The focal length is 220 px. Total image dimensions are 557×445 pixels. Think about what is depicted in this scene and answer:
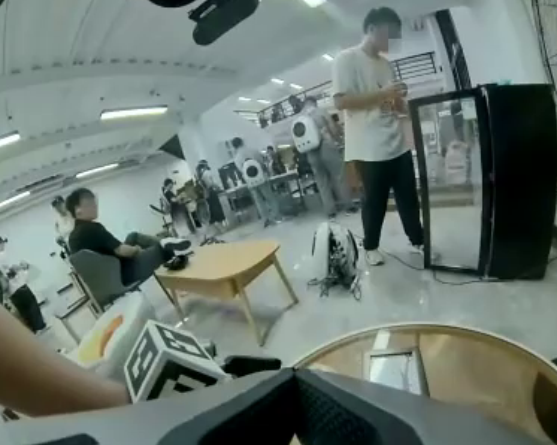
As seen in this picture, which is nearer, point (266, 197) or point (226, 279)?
point (226, 279)

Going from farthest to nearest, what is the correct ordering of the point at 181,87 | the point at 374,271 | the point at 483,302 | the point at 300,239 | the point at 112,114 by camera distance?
the point at 181,87 → the point at 112,114 → the point at 300,239 → the point at 374,271 → the point at 483,302

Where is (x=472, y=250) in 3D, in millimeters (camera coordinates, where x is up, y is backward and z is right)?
(-126, -1090, 1172)

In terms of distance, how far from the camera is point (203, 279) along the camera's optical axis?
45.28 inches

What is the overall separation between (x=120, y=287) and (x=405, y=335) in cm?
188.7

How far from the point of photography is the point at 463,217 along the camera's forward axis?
1.090 metres

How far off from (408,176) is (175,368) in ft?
5.606

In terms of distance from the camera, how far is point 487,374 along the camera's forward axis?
0.858 ft

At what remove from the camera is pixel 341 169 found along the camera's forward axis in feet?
9.995

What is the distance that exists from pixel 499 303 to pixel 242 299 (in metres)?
1.402

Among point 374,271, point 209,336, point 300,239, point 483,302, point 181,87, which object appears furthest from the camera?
point 181,87

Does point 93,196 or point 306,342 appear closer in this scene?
point 306,342

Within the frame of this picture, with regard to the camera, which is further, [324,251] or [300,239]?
[300,239]

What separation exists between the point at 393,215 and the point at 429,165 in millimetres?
1676

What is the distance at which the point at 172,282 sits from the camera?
4.656 feet

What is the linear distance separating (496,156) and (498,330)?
861 mm

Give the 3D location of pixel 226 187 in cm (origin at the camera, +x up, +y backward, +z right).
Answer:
(83.9, -535.5, -122.8)

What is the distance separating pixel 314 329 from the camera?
1.179 m

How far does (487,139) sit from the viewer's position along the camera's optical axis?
0.863m

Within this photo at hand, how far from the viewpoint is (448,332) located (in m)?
0.370

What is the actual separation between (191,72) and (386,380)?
178.57 inches

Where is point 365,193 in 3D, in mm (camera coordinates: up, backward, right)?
(222, -1576, 619)

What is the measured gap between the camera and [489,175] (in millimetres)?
915
